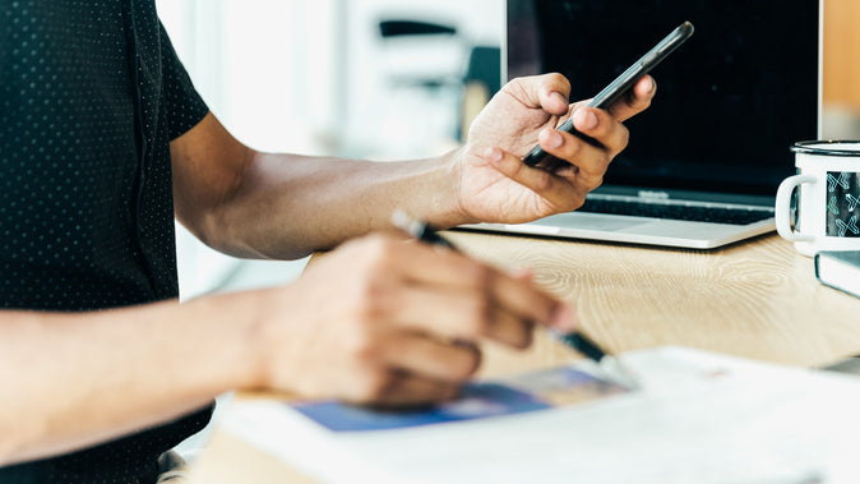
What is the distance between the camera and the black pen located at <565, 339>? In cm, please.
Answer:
Maybe 79.9 cm.
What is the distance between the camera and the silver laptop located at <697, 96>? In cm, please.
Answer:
Maybe 126.8 cm.
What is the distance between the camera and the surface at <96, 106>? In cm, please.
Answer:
Maybe 102.3 cm.
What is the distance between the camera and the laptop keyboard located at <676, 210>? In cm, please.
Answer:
Maybe 126.6 cm.
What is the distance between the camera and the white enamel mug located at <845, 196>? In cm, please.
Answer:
Maybe 105.8 cm.
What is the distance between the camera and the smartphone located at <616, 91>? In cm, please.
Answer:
Maybe 104.2 cm.
